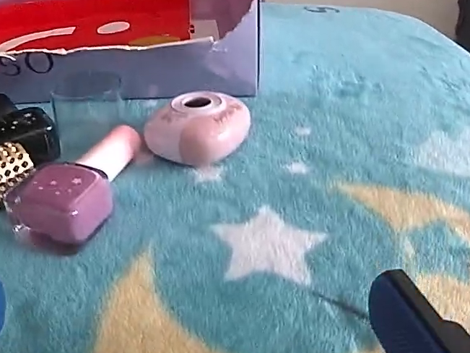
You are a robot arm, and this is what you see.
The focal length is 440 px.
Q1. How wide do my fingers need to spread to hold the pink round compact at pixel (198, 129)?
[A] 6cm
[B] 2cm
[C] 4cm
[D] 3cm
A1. C

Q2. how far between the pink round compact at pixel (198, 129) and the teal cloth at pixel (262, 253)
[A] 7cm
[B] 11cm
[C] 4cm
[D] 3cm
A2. A

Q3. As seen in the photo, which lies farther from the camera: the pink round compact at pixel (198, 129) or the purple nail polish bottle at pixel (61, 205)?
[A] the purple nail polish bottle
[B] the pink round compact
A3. B

